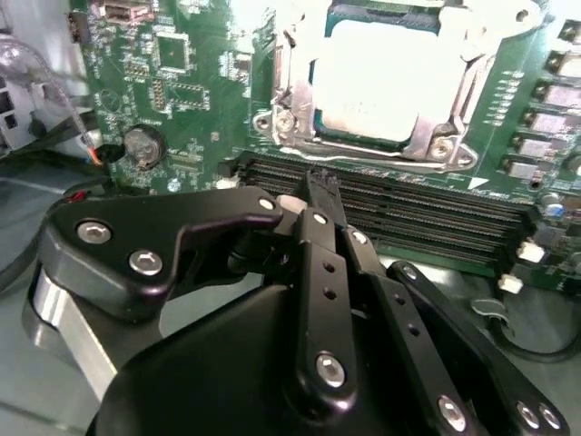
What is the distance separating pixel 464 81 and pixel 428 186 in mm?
50

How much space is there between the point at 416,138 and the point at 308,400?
0.123 m

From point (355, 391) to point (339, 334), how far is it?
1.2 cm

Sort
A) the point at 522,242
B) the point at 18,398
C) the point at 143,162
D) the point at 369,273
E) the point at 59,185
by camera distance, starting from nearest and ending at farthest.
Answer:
the point at 369,273 → the point at 18,398 → the point at 522,242 → the point at 143,162 → the point at 59,185

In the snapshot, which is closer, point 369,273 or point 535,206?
point 369,273

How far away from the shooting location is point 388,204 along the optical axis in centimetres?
17.9

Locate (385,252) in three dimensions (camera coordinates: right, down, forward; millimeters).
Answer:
(53, 20, 197)

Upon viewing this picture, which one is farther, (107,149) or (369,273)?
(107,149)

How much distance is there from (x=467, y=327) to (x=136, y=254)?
0.294 feet

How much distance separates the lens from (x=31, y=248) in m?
0.173

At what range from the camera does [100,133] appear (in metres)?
0.220

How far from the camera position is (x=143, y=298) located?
67 millimetres

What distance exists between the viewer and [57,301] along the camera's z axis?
0.235ft

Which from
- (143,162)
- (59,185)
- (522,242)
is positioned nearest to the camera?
(522,242)

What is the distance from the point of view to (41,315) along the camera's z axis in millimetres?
75

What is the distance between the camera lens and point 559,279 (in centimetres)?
18.0

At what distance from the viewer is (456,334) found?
9.8 centimetres

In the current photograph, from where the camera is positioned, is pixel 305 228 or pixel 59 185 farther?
pixel 59 185

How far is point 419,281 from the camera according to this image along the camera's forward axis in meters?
0.116

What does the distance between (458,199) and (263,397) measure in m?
0.142

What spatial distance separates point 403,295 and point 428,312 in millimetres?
14

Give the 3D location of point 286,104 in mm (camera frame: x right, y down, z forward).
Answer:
(-1, -50, 159)

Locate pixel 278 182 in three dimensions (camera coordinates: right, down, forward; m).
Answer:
(-0.006, -0.018, 0.187)
